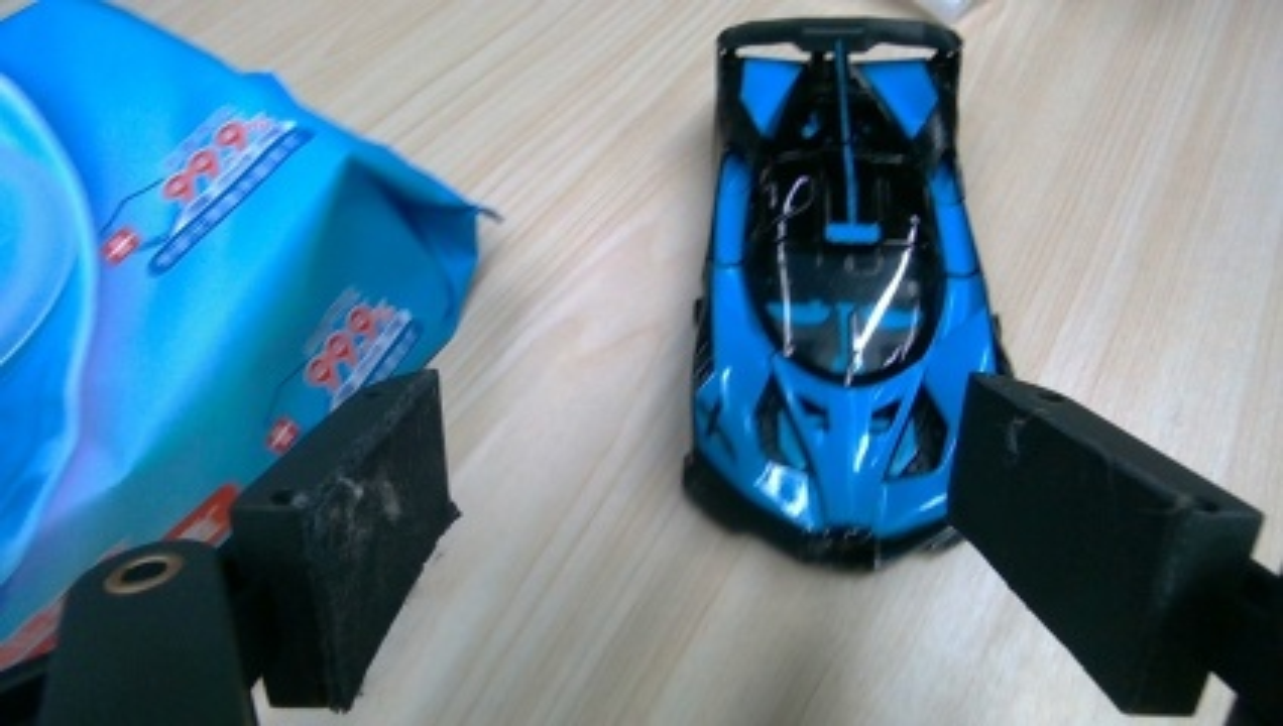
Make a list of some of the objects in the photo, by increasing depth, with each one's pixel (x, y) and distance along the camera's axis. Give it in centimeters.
- blue wet wipes pack: [198, 264]; 12.1 cm
- blue toy car: [845, 319]; 14.3 cm

